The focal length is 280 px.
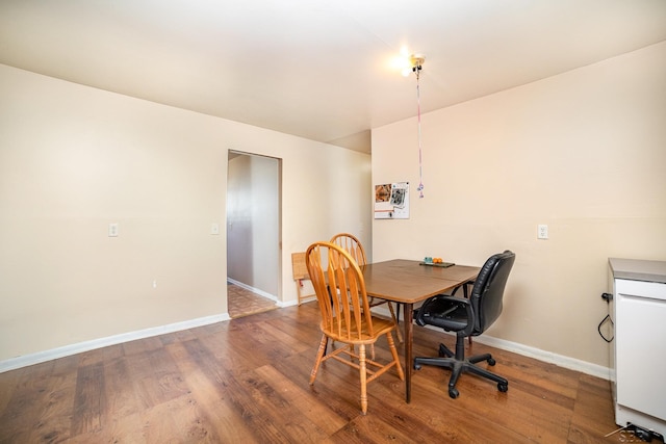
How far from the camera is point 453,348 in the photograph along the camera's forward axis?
2.42 m

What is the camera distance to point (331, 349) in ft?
8.11

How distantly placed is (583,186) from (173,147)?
3.64 metres

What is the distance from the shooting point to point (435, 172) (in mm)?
2893

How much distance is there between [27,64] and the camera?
207cm

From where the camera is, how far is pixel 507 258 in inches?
68.8

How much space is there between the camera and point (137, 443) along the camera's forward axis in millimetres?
1396

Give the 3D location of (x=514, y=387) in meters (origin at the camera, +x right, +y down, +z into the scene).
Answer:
(1.22, 1.11, 1.86)

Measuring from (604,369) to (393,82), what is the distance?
2655mm

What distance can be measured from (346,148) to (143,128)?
9.04ft

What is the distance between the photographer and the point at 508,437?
142 centimetres

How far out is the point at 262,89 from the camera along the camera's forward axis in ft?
8.05

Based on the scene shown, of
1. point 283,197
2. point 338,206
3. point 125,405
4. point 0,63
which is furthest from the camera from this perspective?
point 338,206

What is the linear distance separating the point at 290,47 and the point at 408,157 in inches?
69.2

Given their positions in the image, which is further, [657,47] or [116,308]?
[116,308]

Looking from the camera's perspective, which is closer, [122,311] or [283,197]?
[122,311]

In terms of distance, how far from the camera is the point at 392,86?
2377 millimetres

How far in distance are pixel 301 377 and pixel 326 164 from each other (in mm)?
3009

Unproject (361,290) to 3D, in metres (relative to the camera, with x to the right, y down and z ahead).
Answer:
(0.16, 0.39, 1.56)

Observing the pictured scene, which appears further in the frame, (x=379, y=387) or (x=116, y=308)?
(x=116, y=308)

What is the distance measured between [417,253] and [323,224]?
1.59m

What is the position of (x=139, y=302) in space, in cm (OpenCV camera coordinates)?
(-186, 77, 267)

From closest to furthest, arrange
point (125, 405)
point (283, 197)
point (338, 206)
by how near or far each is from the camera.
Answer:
point (125, 405) → point (283, 197) → point (338, 206)
